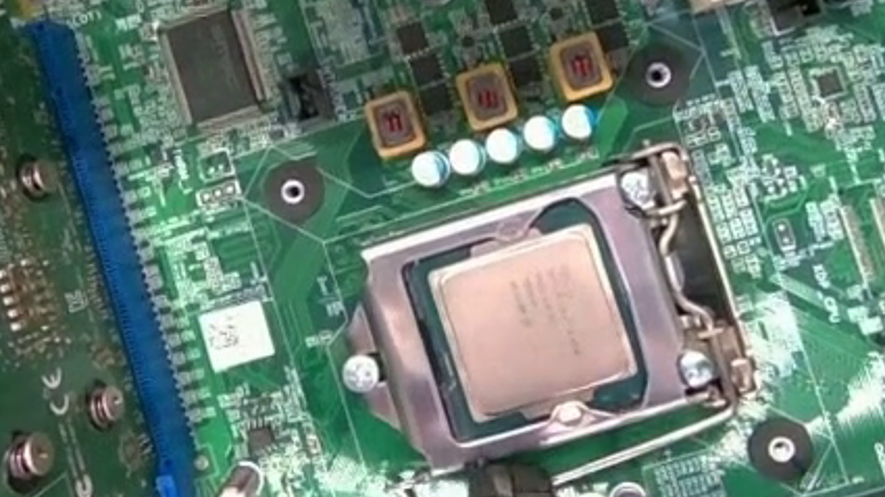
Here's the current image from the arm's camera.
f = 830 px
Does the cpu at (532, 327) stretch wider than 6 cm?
No
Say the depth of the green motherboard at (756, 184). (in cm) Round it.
Depth: 16 cm.
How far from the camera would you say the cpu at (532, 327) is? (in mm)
It's about 155 mm away.
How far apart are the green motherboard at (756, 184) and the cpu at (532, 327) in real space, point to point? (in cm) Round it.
approx 5 cm
